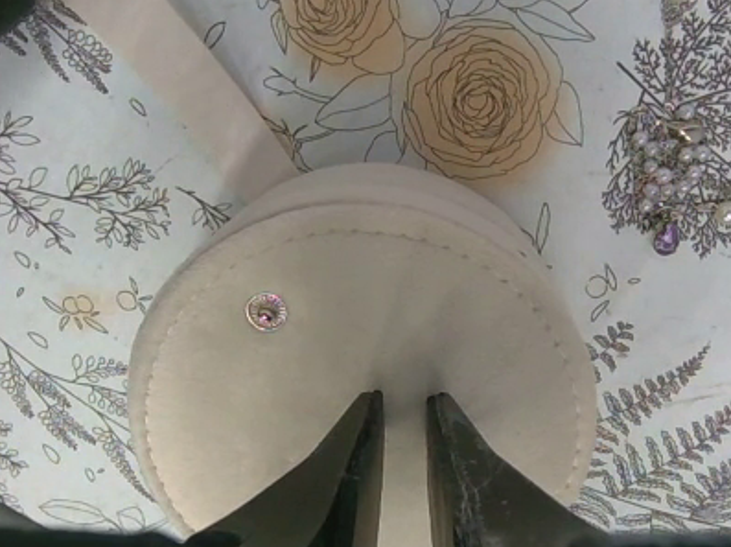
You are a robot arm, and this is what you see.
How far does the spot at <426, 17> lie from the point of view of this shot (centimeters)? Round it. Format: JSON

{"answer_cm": 18}

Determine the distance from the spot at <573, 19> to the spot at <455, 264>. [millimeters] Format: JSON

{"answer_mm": 76}

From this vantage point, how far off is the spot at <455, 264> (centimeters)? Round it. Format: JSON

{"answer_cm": 14}

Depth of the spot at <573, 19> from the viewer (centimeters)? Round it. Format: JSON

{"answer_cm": 17}

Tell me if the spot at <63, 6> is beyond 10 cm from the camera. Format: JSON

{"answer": true}

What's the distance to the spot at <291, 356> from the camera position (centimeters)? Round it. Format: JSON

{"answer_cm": 15}

